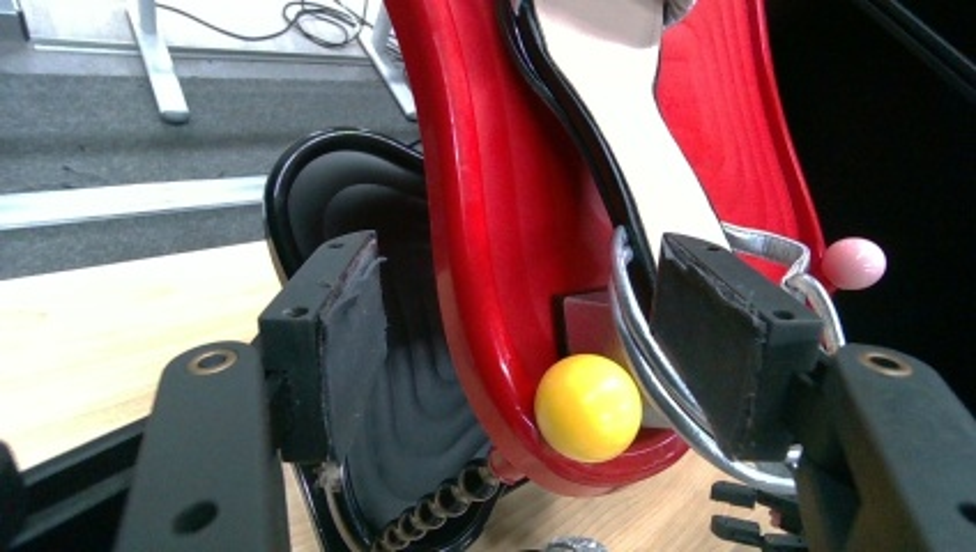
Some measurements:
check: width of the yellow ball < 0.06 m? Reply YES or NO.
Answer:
YES.
